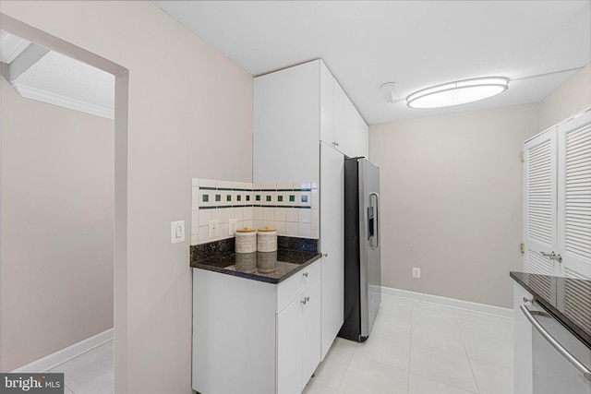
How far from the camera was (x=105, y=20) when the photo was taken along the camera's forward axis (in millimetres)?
1094

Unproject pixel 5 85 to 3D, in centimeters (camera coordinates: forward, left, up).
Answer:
(167, 200, 77)

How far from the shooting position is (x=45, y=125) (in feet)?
6.14

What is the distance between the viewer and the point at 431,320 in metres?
2.58

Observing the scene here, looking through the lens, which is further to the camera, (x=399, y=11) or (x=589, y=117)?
(x=589, y=117)

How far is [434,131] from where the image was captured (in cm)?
297

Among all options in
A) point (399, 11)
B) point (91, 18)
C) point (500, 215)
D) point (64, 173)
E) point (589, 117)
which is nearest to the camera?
point (91, 18)

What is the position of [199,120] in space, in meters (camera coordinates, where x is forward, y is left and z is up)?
(1.54, 0.61, 0.48)

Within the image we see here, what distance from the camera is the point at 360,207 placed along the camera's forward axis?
2.10m

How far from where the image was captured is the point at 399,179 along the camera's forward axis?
316cm

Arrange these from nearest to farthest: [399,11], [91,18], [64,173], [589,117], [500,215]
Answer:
[91,18] < [399,11] < [589,117] < [64,173] < [500,215]

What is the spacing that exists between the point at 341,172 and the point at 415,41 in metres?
1.04

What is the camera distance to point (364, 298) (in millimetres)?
2109

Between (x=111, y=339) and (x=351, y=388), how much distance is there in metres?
2.21

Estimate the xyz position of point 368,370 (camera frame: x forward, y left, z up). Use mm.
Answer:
(1815, -548, -1296)

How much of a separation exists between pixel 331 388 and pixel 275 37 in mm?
2335

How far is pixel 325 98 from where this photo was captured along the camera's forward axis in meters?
1.83

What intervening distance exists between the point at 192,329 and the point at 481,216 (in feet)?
10.1

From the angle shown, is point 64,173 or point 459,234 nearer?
point 64,173

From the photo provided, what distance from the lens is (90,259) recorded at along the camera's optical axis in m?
2.17

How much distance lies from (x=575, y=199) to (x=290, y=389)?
234 centimetres

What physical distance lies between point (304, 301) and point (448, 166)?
2482 millimetres

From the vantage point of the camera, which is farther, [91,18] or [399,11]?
[399,11]
